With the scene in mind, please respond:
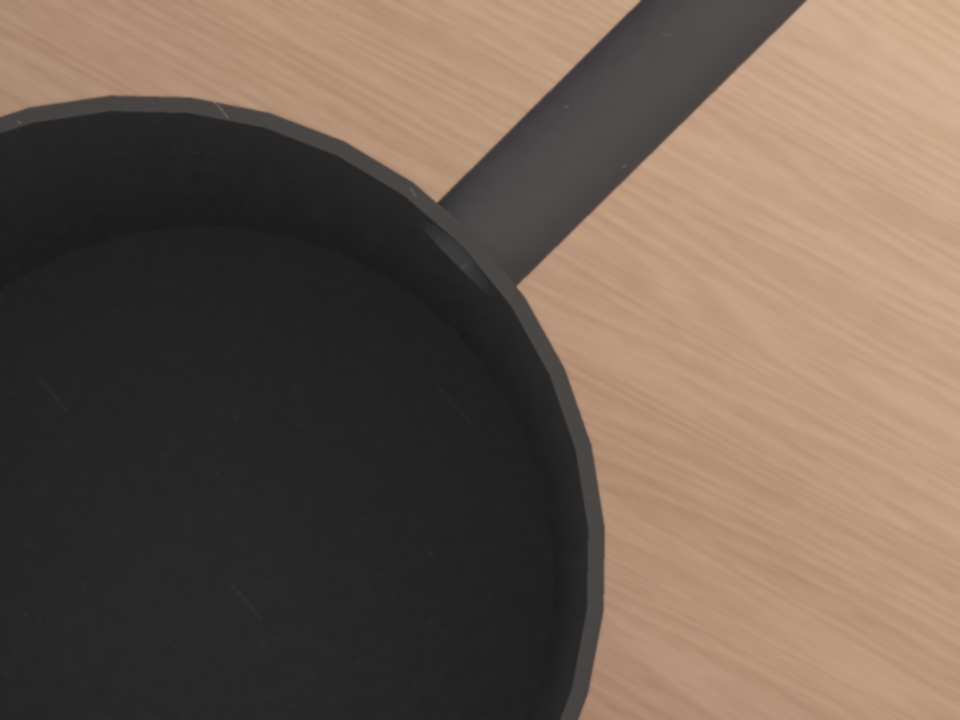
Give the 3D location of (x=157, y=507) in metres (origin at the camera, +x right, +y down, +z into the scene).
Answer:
(-0.072, 0.033, 0.450)

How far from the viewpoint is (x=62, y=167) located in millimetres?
399

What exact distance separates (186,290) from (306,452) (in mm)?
46

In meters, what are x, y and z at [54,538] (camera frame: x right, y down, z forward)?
(-0.095, 0.040, 0.449)

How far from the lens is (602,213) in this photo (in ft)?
1.523

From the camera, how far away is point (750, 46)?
36.7cm

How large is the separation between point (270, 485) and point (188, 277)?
0.168ft

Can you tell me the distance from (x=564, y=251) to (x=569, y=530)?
0.086m

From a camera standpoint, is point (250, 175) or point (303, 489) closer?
point (250, 175)

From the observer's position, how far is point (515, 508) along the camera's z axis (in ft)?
1.478

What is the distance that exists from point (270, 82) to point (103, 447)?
0.093m

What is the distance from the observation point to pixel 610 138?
365 millimetres

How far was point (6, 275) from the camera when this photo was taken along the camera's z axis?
1.480 feet

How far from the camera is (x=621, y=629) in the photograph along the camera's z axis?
451 mm

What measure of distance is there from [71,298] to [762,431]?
0.524ft

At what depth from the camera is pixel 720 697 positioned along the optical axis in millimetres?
449

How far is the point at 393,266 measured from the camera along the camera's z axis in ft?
1.443

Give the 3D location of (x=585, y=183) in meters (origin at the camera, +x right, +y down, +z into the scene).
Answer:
(0.019, -0.032, 0.367)

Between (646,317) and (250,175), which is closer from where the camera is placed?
(250,175)

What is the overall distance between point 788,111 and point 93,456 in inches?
7.01
